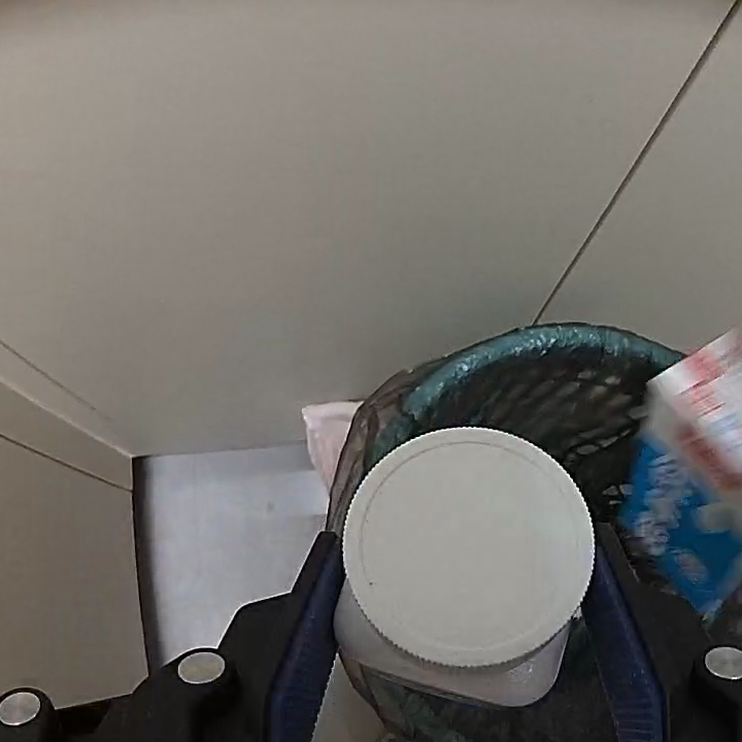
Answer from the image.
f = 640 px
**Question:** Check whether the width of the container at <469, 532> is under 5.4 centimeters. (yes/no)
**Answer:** yes

